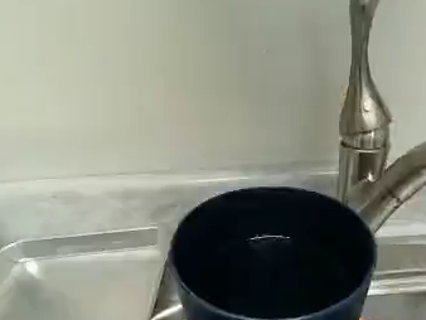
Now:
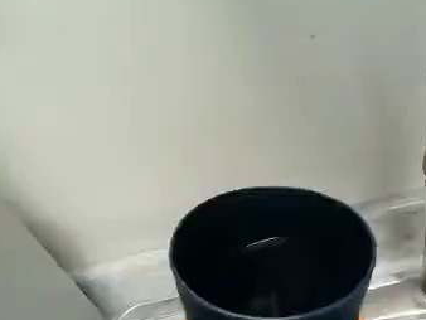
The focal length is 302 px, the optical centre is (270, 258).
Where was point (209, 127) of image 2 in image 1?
[122, 39]
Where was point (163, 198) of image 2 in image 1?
[61, 116]
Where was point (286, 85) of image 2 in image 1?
[215, 7]
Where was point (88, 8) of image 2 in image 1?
out of view
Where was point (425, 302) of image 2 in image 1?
hidden
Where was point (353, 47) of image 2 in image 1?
out of view
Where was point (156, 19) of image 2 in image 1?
out of view
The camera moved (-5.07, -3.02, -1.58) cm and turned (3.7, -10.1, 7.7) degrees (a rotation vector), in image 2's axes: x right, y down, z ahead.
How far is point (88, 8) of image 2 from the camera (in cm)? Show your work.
Same point in image 1: out of view, so can't triangulate
Depth by eye ≈ 29.2 cm
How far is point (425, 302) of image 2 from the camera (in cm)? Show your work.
Same point in image 1: hidden, so can't triangulate
Depth by eye ≈ 36.1 cm
